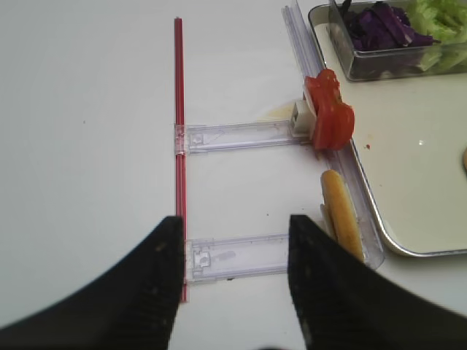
I need to line up with the tray @ (411, 140). How far sideways?
[a] 0.20 m left
[b] 0.20 m right
Answer:
[b] 0.20 m right
In the approach direction, what's the distance between the fingertips and the tray @ (411, 140)?
[a] 0.17 m
[b] 0.77 m
[c] 0.46 m
[d] 0.28 m
Answer:
[d] 0.28 m
